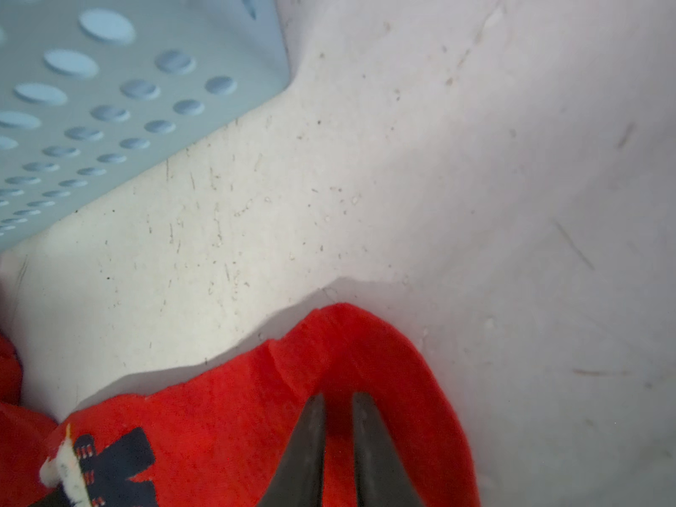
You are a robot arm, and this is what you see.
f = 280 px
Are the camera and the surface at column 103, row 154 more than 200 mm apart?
no
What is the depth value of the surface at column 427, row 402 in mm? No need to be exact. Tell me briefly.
Approximately 89 mm.
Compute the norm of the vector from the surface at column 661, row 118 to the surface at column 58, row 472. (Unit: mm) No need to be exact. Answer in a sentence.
It comes to 304 mm.
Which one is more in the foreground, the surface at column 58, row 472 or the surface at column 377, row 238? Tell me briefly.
the surface at column 377, row 238
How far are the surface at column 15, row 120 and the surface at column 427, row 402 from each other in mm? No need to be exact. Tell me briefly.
140 mm or so.
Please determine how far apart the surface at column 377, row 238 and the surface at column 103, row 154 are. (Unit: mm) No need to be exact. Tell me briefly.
Roughly 108 mm in a straight line.
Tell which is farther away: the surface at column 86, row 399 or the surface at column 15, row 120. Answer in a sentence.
The surface at column 86, row 399 is more distant.
